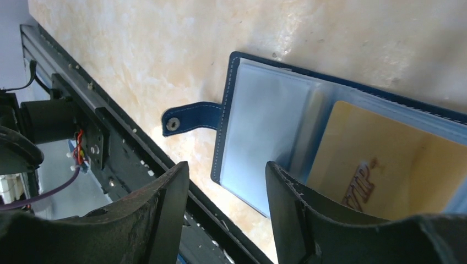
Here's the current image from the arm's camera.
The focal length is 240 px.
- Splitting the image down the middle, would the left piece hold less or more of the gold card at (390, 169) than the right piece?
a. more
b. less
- b
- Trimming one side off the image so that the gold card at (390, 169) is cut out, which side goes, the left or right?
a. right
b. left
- a
